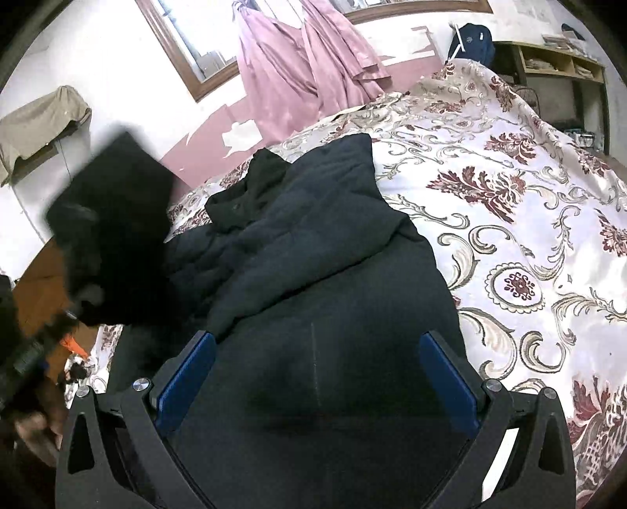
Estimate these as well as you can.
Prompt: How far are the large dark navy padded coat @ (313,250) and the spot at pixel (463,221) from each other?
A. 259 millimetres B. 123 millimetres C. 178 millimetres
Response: C

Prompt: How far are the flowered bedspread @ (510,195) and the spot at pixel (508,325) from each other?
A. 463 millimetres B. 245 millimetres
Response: B

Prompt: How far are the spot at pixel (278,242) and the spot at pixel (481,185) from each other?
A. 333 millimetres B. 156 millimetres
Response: A

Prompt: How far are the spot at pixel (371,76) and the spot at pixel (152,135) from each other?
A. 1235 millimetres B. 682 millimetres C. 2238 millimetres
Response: A

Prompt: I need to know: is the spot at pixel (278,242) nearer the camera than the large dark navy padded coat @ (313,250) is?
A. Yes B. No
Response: B

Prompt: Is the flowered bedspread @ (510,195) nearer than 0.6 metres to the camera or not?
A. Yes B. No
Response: A

